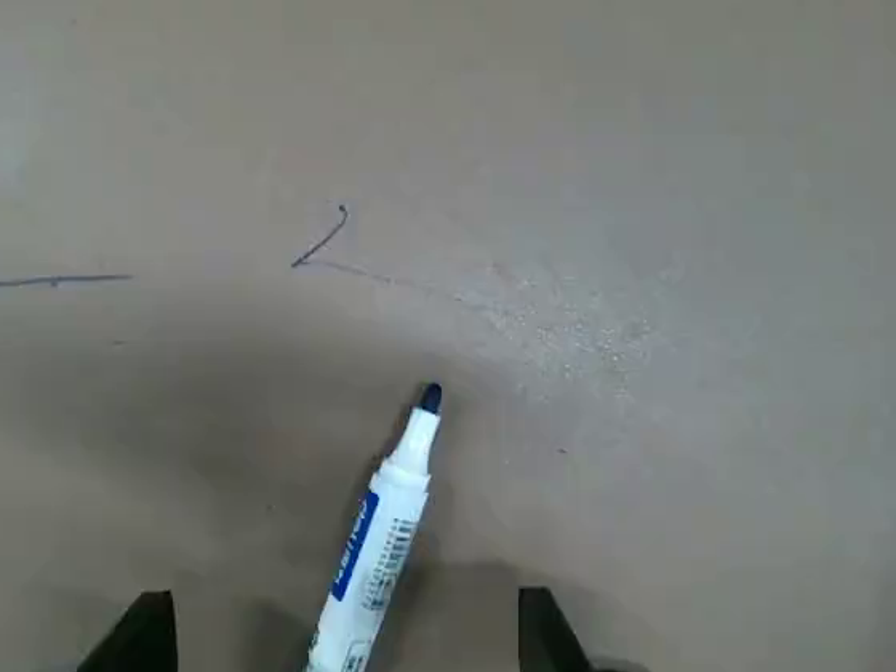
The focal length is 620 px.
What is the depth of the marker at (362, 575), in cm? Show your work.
Physical size ≈ 1.4 cm
Opposite edges: (340, 567), (394, 587)
Apparent size = √((394 − 340)² + (587 − 567)²) = 58 px
Distance = focal length × physical size ÷ apparent size = 620 × 1.4 ÷ 58 = 15.0 cm
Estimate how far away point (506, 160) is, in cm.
15.9
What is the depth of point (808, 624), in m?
0.157
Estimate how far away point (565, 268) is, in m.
0.159
